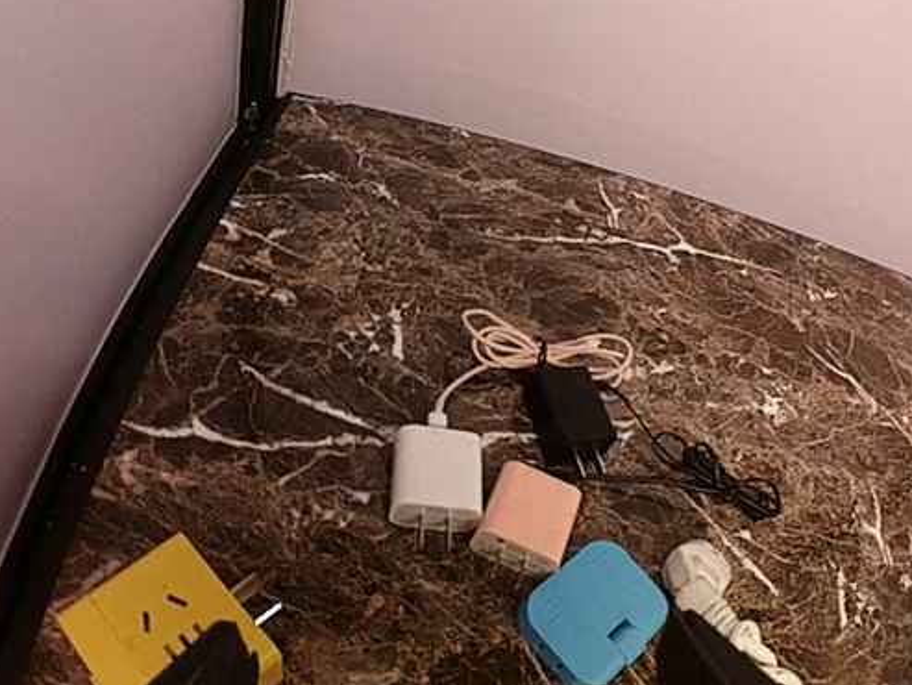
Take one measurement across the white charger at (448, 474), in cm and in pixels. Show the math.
True size ≈ 4.2 cm
Edges: (393, 471), (482, 477)
Size in pixels = √((482 − 393)² + (477 − 471)²) = 89 px
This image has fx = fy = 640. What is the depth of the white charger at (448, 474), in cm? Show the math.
Distance = focal length × true size / size in pixels = 640 × 4.2 / 89 = 30.2 cm
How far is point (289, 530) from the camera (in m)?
0.28
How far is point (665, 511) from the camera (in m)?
0.33
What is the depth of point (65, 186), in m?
0.28
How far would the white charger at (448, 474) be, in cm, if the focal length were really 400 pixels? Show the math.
Distance = focal length × true size / size in pixels = 400 × 4.2 / 89 = 18.9 cm
